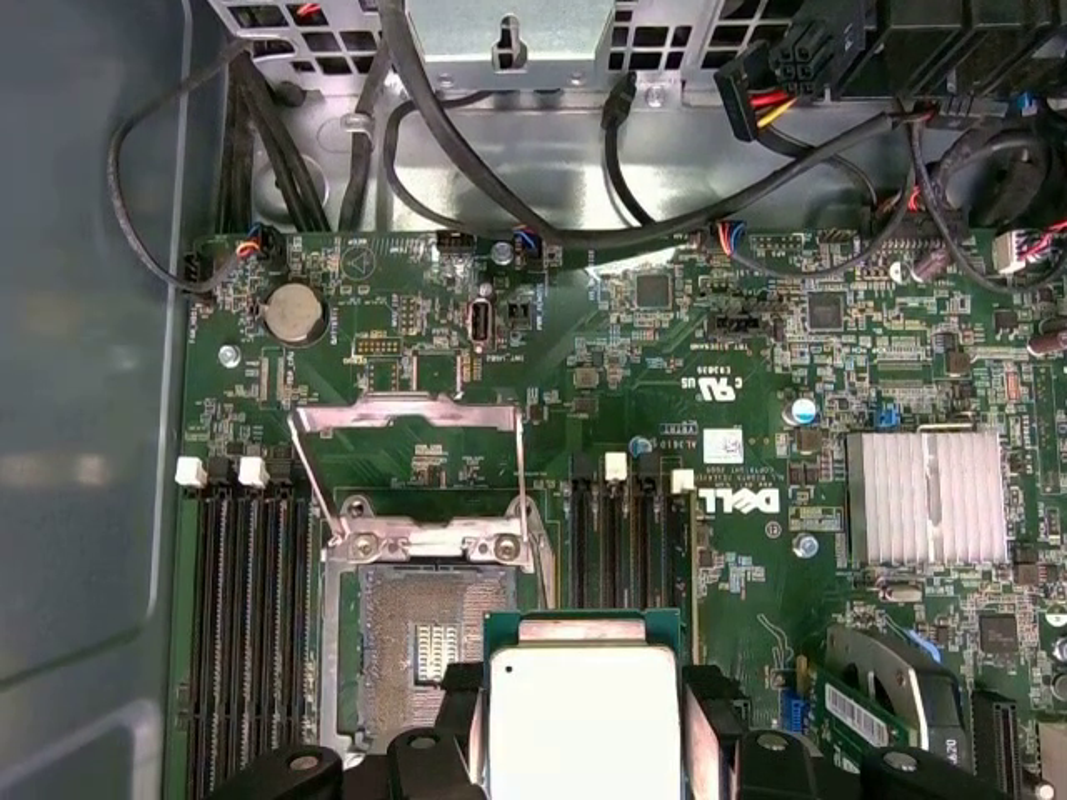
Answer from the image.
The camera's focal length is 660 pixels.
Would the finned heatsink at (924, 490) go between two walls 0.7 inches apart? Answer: nope
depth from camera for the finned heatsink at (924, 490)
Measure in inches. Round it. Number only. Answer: 8
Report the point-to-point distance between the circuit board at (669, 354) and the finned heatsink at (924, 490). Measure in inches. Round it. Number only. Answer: 4
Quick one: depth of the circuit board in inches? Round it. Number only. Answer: 9
